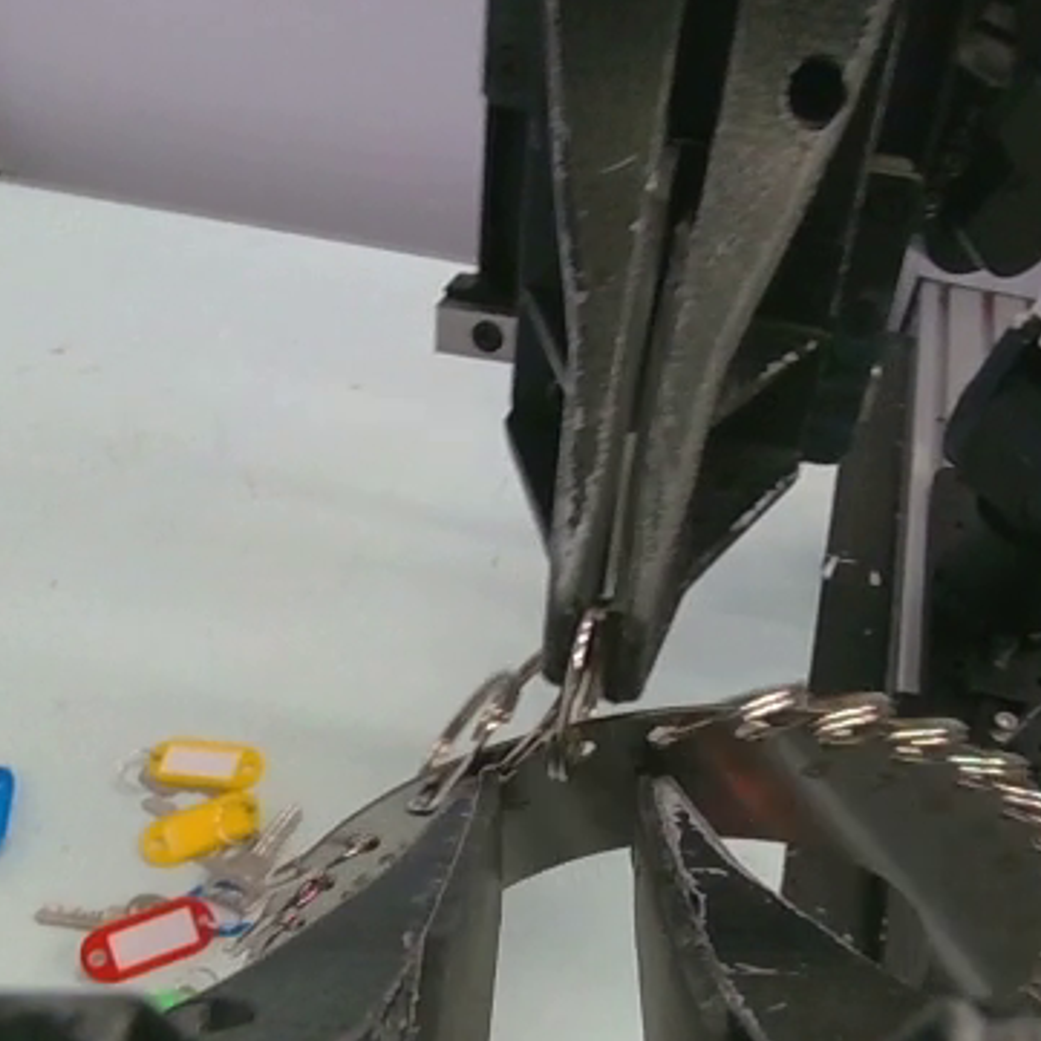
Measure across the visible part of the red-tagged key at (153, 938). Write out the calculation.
Physical span ≈ 4.9 cm
Opposite edges: (83, 964), (215, 915)
Apparent span = √((215 - 83)² + (964 - 915)²) = 141 px
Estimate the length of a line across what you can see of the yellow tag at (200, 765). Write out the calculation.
Physical span ≈ 4.6 cm
Opposite edges: (148, 765), (260, 765)
Apparent span = 260 - 148 = 112 px
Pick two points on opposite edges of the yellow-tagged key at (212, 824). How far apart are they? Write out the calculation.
Physical span ≈ 4.8 cm
Opposite edges: (142, 852), (258, 807)
Apparent span = √((258 - 142)² + (852 - 807)²) = 124 px
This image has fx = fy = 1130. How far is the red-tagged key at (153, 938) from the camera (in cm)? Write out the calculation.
Depth = focal length × physical span / apparent span = 1130 × 4.9 / 141 = 39.3 cm
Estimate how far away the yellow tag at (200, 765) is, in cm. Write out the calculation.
Depth = focal length × physical span / apparent span = 1130 × 4.6 / 112 = 46.4 cm
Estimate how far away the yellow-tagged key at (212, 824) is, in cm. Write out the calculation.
Depth = focal length × physical span / apparent span = 1130 × 4.8 / 124 = 43.7 cm
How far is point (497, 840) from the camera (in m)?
0.151
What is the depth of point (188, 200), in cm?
85.4
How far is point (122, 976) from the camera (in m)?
0.414
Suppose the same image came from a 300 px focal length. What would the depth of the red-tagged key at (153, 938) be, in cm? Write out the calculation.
Depth = focal length × physical span / apparent span = 300 × 4.9 / 141 = 10.4 cm
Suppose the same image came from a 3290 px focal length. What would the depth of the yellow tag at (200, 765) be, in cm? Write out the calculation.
Depth = focal length × physical span / apparent span = 3290 × 4.6 / 112 = 135.1 cm
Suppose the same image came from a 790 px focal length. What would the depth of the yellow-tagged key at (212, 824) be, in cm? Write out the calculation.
Depth = focal length × physical span / apparent span = 790 × 4.8 / 124 = 30.6 cm
